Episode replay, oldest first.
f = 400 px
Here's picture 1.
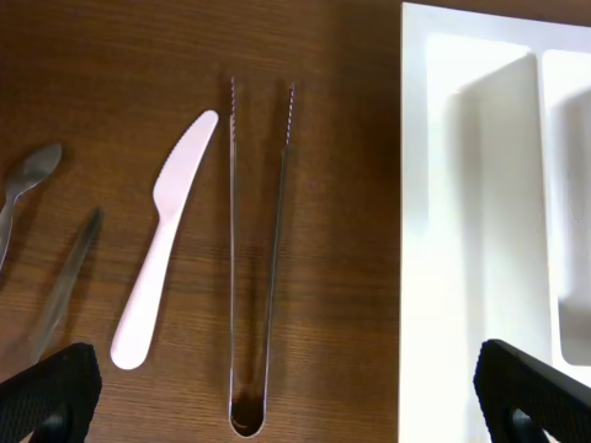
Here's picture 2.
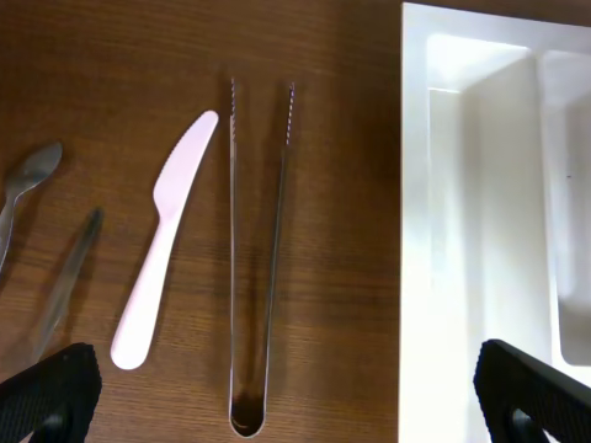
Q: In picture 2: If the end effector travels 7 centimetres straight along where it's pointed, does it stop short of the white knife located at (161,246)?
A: Yep.
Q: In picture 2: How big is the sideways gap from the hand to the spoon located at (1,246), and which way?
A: 17.8 centimetres to the left.
